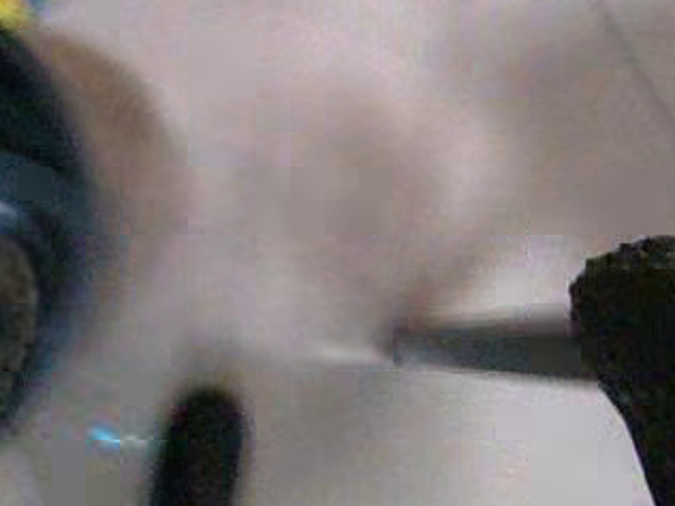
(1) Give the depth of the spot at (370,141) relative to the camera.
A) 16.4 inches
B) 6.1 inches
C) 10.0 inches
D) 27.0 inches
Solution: D
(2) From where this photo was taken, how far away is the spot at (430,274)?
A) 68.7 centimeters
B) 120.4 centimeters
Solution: A
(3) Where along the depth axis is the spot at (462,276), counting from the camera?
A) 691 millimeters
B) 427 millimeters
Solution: A
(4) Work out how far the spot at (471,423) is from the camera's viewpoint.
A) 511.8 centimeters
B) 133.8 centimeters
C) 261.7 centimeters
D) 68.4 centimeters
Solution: D
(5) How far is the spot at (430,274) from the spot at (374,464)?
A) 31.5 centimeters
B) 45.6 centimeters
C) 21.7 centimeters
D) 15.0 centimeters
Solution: D
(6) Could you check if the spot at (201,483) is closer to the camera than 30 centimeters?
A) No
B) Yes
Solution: A
